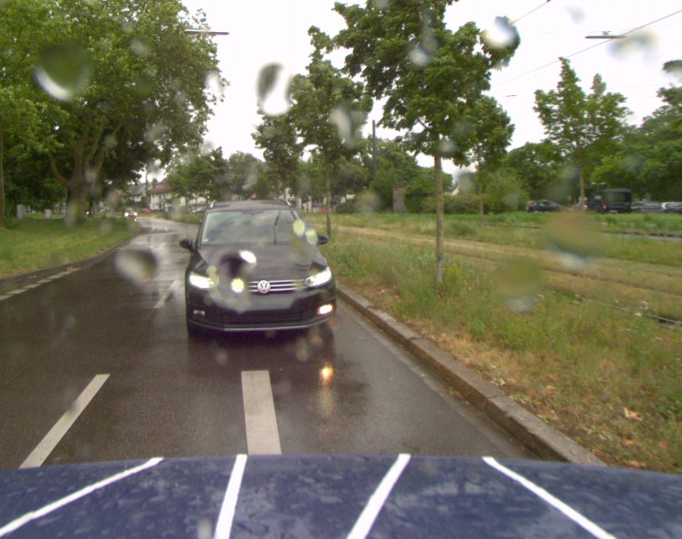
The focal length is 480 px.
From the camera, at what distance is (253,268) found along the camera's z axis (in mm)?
5529

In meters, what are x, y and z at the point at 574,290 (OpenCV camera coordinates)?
(3.92, 0.29, 9.66)

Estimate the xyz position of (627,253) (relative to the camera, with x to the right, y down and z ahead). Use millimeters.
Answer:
(7532, -566, 15199)

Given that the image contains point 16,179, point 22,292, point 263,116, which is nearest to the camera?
point 22,292

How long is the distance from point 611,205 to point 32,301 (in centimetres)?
4607

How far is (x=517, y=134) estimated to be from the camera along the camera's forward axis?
940 inches

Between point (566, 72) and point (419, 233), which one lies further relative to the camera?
point (419, 233)

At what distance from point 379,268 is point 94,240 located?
15.6 m

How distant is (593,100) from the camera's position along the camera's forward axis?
1876 cm

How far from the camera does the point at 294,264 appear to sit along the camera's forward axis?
5579 millimetres

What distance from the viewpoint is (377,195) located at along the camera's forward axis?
58546 millimetres

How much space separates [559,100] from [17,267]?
18419 mm

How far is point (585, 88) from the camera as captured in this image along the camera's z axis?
18.5m

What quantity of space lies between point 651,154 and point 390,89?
68611mm

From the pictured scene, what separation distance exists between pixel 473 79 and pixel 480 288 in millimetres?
3415

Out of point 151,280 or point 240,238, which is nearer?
point 240,238

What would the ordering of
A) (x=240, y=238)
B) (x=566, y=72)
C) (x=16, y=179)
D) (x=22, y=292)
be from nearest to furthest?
(x=240, y=238) → (x=22, y=292) → (x=566, y=72) → (x=16, y=179)

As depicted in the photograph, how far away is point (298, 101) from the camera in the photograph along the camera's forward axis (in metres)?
13.2

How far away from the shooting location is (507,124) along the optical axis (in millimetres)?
24143

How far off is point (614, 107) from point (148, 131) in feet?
92.7

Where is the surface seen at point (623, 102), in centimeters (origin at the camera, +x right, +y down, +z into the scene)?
(922, -577, 1820)

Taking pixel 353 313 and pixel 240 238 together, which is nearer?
pixel 353 313

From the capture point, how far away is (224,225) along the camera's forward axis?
656 cm
